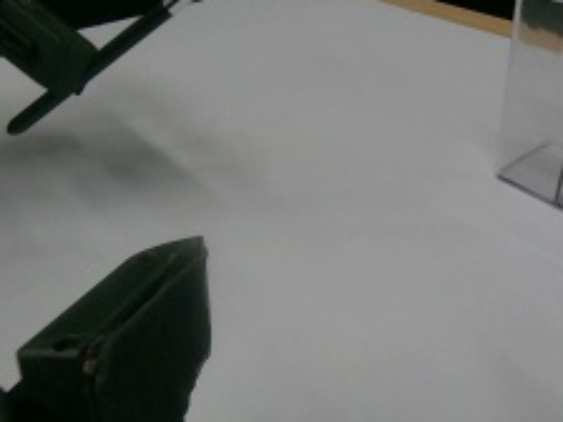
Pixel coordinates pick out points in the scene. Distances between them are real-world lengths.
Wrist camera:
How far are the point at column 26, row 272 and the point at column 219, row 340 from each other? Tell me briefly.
Roughly 11.3 cm.

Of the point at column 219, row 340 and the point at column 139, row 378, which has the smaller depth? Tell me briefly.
Closer: the point at column 139, row 378

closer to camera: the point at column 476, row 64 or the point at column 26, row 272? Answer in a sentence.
It looks like the point at column 26, row 272 is nearer.

